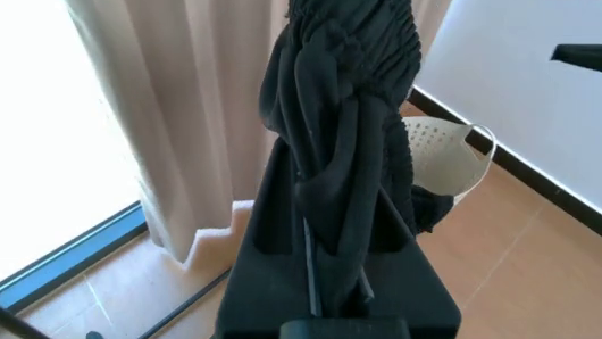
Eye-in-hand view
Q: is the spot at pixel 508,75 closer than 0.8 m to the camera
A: nope
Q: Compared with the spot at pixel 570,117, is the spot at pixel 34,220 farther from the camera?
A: nope
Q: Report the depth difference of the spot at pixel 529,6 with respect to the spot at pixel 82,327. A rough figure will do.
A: 0.2 m
